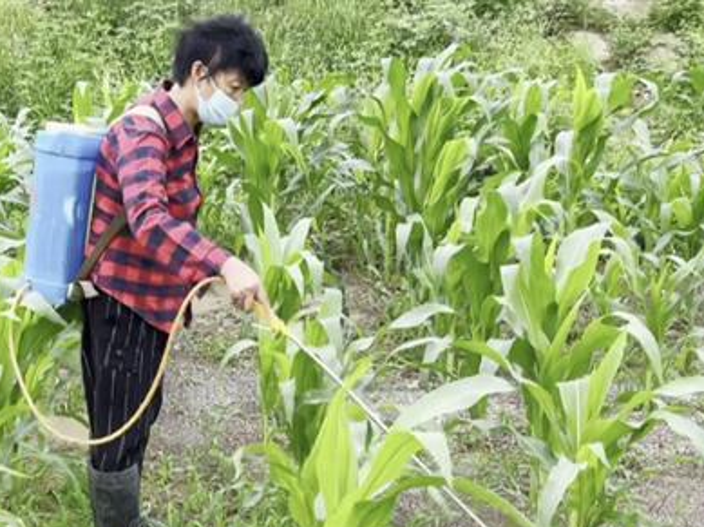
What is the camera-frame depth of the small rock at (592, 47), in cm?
940.6
